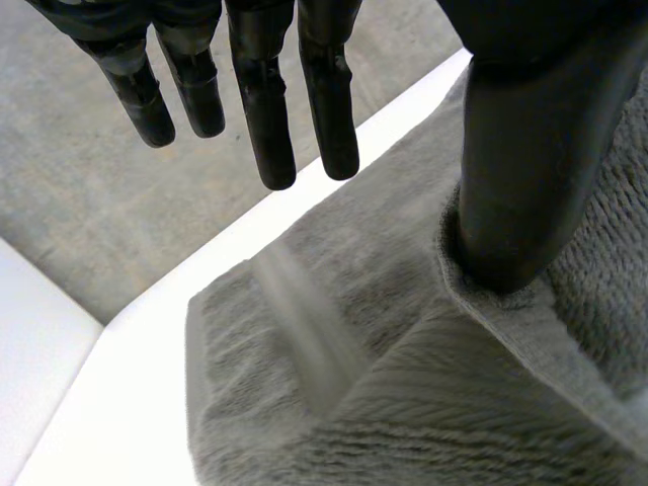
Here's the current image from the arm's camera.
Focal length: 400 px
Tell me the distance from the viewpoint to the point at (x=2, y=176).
around 55.4 centimeters
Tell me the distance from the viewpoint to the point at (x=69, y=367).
around 50.4 centimeters
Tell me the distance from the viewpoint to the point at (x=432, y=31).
around 63.9 centimeters
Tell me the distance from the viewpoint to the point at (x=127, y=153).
around 58.2 centimeters
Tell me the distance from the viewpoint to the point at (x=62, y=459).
around 33.5 centimeters
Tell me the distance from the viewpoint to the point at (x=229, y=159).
around 62.0 centimeters
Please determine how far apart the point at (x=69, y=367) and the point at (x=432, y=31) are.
around 72.3 centimeters
